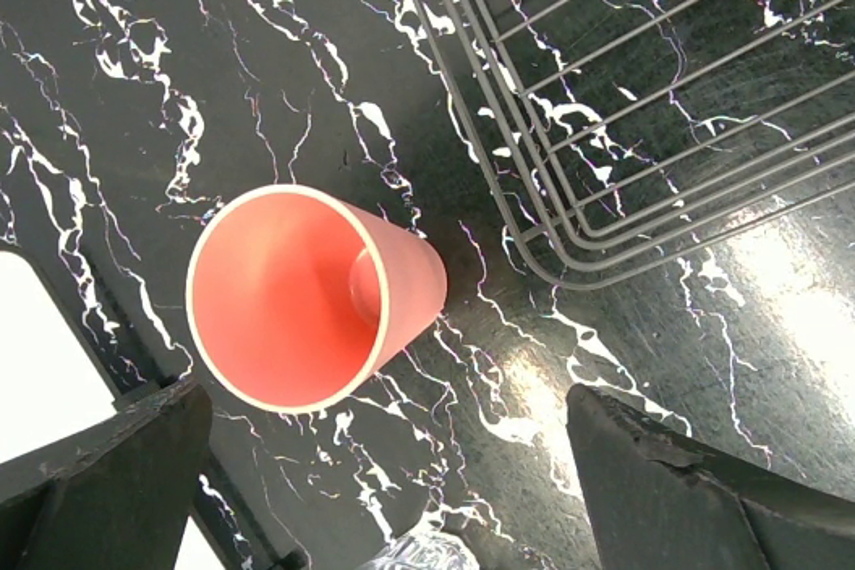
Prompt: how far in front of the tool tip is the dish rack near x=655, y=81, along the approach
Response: about 20.0 cm

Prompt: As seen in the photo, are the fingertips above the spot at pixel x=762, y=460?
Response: yes

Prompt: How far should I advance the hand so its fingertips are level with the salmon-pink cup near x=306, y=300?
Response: about 13.6 cm

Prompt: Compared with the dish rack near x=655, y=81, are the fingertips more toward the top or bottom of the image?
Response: bottom

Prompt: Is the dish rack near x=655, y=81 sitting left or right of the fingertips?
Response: right

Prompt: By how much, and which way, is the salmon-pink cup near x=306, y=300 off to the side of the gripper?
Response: 4.6 cm to the left

